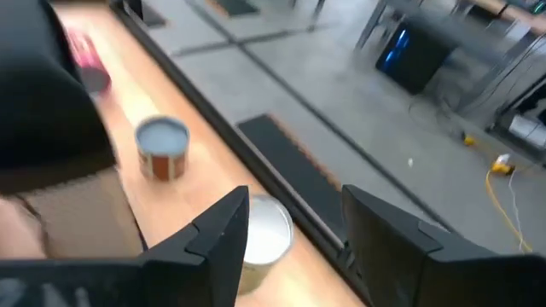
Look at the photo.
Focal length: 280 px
(1) aim check on the pale-topped can seen at column 260, row 234, tolerance 45 mm
(A) No
(B) Yes
Solution: A
(2) How far in the gripper's pointing direction does the pale-topped can seen at column 260, row 234 lie beyond the fingertips?
(A) 63 mm
(B) 111 mm
(C) 195 mm
Solution: B
